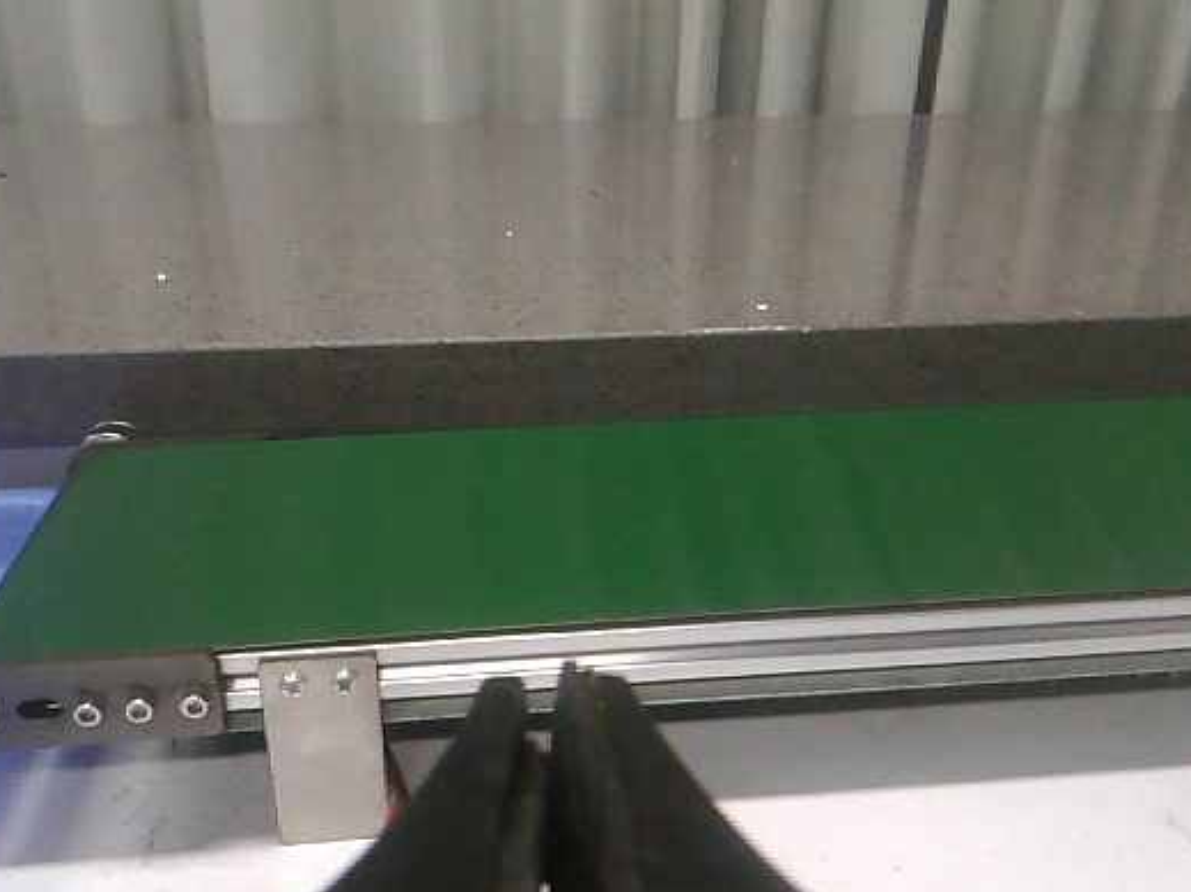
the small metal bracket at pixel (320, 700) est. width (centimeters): 3.3
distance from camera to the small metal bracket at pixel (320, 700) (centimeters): 33.1
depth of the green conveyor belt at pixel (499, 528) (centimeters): 38.9
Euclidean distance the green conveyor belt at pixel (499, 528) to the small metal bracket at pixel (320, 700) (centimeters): 9.1
